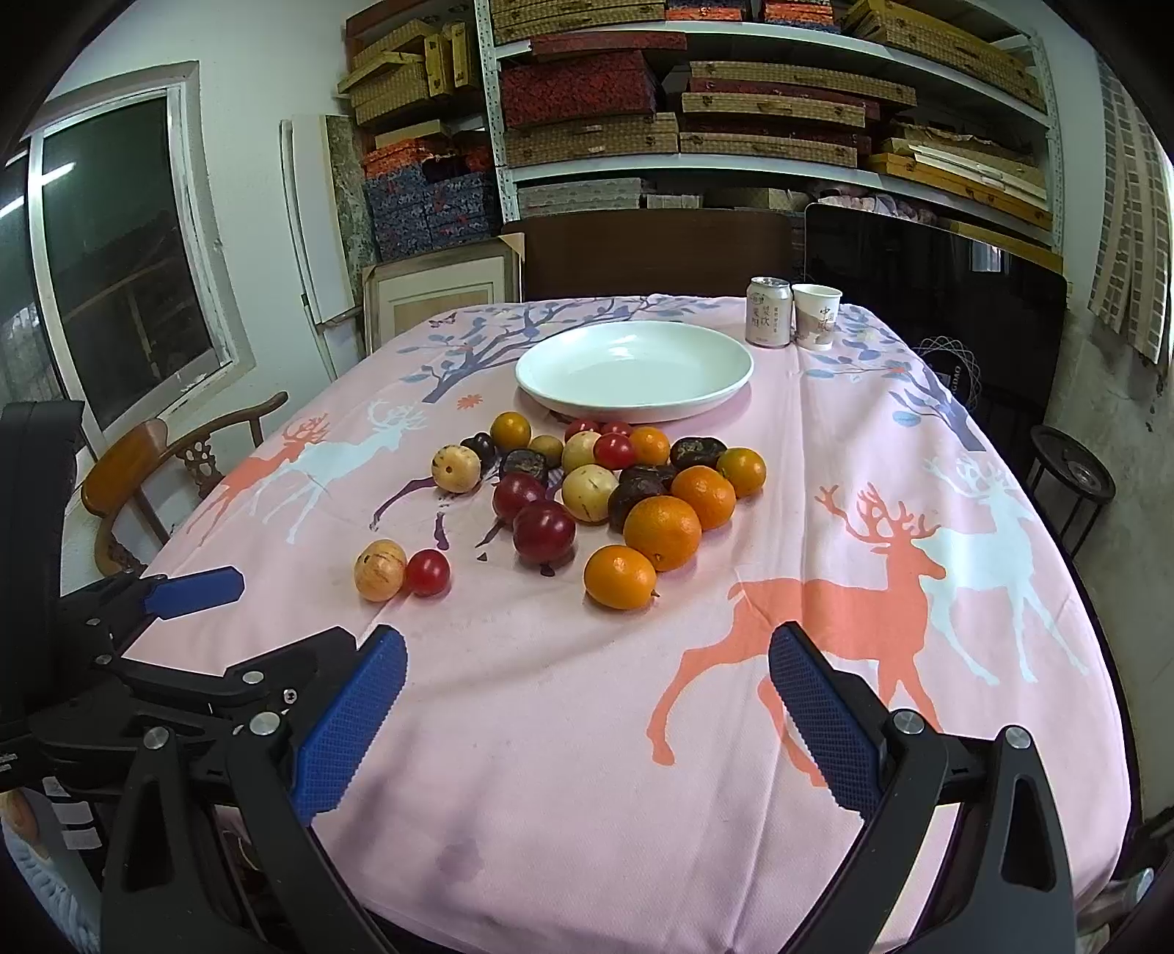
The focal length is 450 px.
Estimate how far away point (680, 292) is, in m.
1.244
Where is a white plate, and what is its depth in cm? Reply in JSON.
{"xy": [637, 372], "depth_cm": 50.7}
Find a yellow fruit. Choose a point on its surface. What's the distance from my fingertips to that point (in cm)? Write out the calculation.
Where the fingertips would meet: pixel (593, 625), depth ≈ 12.9 cm
Yellow fruit: pixel (617, 574), depth ≈ 25.0 cm
Forward = object depth - fingertip depth = 25.0 - 12.9 = 12.1 cm
Right of the fingertips ≈ 1.4 cm
Down from the fingertips ≈ 0.5 cm
Total distance = √(forward² + right² + down²) = √(12.1² + 1.4² + 0.5²) = 12.2 cm
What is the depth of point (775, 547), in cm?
28.2
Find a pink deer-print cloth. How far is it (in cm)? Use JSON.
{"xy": [577, 776], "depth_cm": 18.0}
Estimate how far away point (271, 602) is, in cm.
27.9
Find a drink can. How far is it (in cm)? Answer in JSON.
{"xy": [768, 296], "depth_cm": 51.9}
